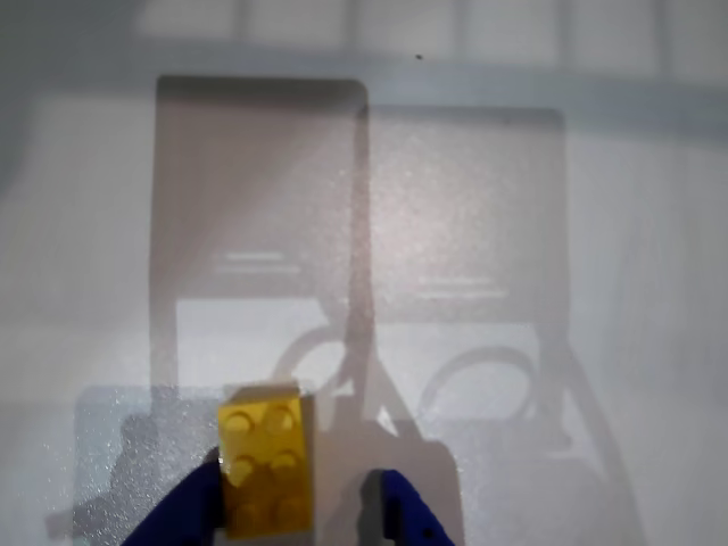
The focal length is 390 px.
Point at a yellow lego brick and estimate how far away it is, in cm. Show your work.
Pixel: (264, 460)
Edge pixels: (222, 471), (307, 464)
Size in pixels = sqrt((307 - 222)^2 + (471 - 464)^2) = 85 px
Real size ≈ 2.3 cm
Depth = focal length * real size / size in pixels = 390 * 2.3 / 85 = 10.6 cm
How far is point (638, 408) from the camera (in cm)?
13.6
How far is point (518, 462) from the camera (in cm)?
13.2
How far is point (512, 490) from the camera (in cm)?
13.1
